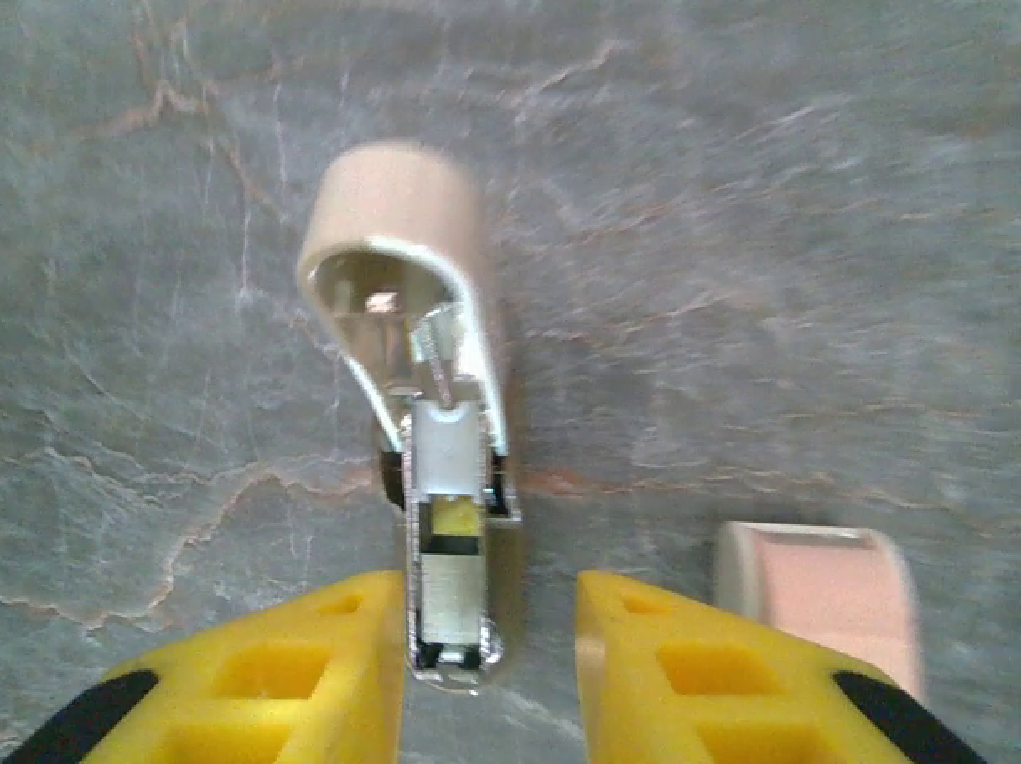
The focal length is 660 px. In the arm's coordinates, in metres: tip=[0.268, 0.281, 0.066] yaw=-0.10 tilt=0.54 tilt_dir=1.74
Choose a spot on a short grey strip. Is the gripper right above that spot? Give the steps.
Short grey strip: pixel (451, 577)
Going straight down, the gripper lands at: (527, 535)
Error right in the picture ≈ -0.013 m
Error up in the picture ≈ -0.005 m
Picture right, in the arm's axes = (cos(yaw), sin(yaw)) = (cos(-0.10), sin(-0.10)) = (0.995, -0.100)
Picture up, in the arm's axes = (-sin(yaw), cos(yaw)) = (0.100, 0.995)
Move = error right × picture right + error up × picture up = -0.013 × (0.995, -0.100) + (-0.005) × (0.100, 0.995) = (-0.013, -0.004) m
Target = tip + move = (0.268, 0.281) + (-0.013, -0.004) = (0.255, 0.277) m
Length of the move = √((-0.013)² + (-0.004)²) = 0.014 m
Lined up (within 0.02 m)? 0.014 < 0.02, so yes
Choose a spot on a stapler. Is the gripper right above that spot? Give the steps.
Stapler: pixel (398, 227)
Going straight down, the gripper lands at: (527, 535)
Error right in the picture ≈ -0.007 m
Error up in the picture ≈ 0.050 m
Picture right, in the arm's axes = (cos(yaw), sin(yaw)) = (cos(-0.10), sin(-0.10)) = (0.995, -0.100)
Picture up, in the arm's axes = (-sin(yaw), cos(yaw)) = (0.100, 0.995)
Move = error right × picture right + error up × picture up = -0.007 × (0.995, -0.100) + 0.050 × (0.100, 0.995) = (-0.002, 0.050) m
Target = tip + move = (0.268, 0.281) + (-0.002, 0.050) = (0.266, 0.331) m
Length of the move = √((-0.002)² + 0.050²) = 0.050 m
Lined up (within 0.02 m)? 0.050 ≥ 0.02, so no
